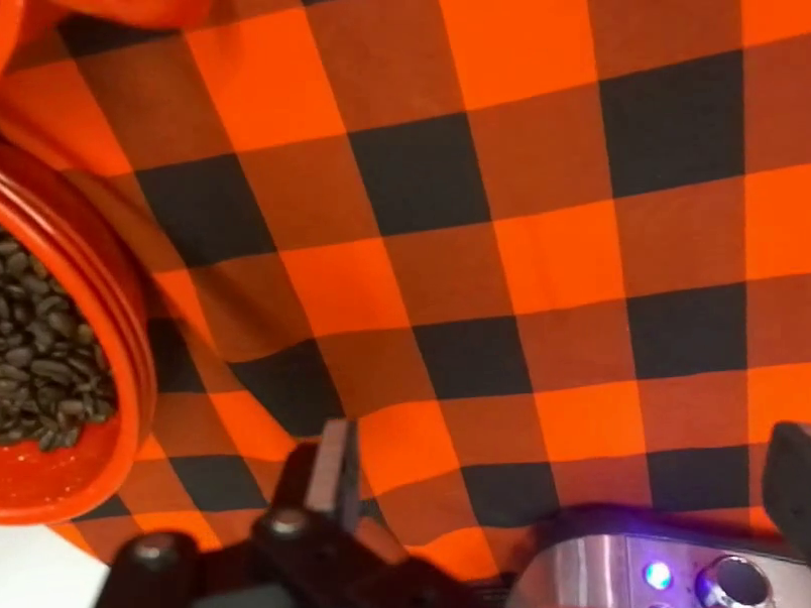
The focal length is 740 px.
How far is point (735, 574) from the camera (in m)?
0.29
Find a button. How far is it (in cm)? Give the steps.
Pixel: (734, 591)
Edge pixels: (696, 584), (769, 584)
Size in the image = 769 - 696 = 73 px
Actual size ≈ 2.7 cm
Depth = focal length × actual size / size in the image = 740 × 2.7 / 73 = 27.4 cm
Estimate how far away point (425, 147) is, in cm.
23.3
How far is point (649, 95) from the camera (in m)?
0.21
